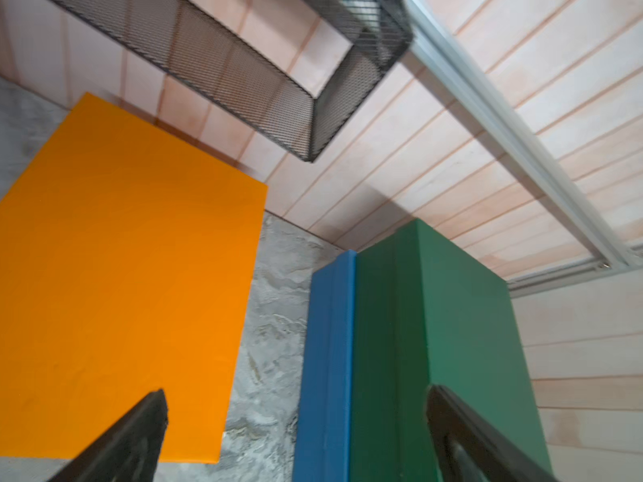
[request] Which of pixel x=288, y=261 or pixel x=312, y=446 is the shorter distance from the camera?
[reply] Between pixel x=288, y=261 and pixel x=312, y=446, the lens is nearest to pixel x=312, y=446.
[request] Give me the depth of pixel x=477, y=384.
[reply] The picture puts pixel x=477, y=384 at a depth of 333 mm.
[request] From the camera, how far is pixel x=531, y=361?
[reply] As far as I can tell, pixel x=531, y=361 is 695 mm from the camera.
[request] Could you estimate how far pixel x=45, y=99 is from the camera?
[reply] The distance between the camera and pixel x=45, y=99 comes out to 374 mm.
